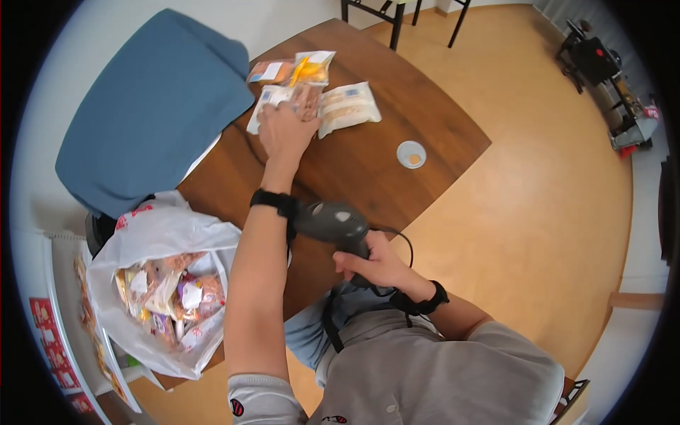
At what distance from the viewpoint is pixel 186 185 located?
41.5cm

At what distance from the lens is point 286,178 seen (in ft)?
1.047

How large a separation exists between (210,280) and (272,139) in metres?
0.298

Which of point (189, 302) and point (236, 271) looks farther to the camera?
point (189, 302)

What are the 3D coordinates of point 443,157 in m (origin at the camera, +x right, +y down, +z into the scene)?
(0.206, -0.111, 0.407)

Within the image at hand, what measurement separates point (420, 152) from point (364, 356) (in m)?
0.396

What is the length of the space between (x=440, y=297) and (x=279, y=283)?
26.8 centimetres

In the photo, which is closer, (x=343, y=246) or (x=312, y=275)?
(x=343, y=246)

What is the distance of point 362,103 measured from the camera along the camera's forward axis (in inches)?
15.37

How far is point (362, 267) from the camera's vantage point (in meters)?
0.299

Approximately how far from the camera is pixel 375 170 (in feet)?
1.354

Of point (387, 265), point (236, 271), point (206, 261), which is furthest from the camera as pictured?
point (206, 261)

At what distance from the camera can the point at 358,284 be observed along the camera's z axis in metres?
0.368

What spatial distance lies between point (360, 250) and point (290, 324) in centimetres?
26.6

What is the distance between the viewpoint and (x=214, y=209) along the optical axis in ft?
1.318

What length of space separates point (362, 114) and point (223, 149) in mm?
316

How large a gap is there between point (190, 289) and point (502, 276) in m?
1.549

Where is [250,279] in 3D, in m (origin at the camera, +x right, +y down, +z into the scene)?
(-0.115, 0.085, 0.241)

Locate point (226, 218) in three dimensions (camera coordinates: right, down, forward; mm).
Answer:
(-241, 16, 400)

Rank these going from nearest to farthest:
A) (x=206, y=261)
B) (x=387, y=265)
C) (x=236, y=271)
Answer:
1. (x=236, y=271)
2. (x=387, y=265)
3. (x=206, y=261)

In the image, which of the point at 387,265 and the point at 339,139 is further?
the point at 339,139

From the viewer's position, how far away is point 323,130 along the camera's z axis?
410 mm

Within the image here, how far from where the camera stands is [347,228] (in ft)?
0.950
